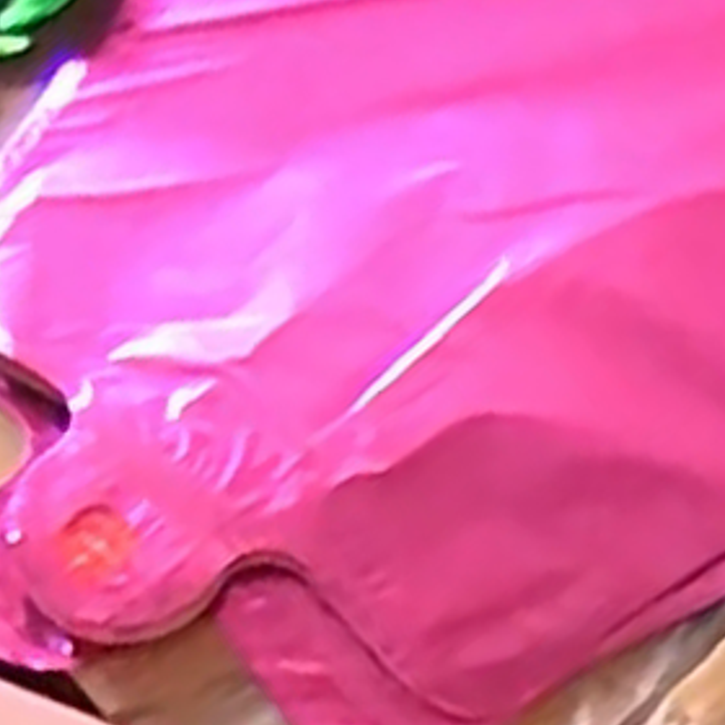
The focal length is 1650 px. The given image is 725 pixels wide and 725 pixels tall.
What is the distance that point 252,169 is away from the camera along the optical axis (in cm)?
38.2

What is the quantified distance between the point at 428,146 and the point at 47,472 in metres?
0.121

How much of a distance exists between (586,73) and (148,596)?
0.565 feet

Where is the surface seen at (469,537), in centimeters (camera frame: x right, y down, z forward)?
(2.1, 3.5, 33.0)

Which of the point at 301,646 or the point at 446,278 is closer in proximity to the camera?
the point at 301,646

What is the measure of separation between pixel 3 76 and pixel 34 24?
17 mm

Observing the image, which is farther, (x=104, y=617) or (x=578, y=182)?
(x=578, y=182)

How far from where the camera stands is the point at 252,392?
348 millimetres

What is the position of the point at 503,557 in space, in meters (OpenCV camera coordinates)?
(0.028, 0.039, 0.330)

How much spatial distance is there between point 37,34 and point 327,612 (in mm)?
167

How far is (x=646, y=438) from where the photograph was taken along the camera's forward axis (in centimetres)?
34.5

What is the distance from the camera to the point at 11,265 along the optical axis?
365 mm

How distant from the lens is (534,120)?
39.5 cm

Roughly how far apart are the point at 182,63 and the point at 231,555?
136mm

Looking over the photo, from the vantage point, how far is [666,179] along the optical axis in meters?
0.384

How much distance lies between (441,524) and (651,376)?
0.057m

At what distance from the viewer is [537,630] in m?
0.327

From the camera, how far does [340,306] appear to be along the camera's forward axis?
1.181 ft

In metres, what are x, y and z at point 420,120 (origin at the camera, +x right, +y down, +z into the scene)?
(0.013, -0.056, 0.392)

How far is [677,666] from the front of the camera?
0.327 m

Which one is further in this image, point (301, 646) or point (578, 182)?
point (578, 182)
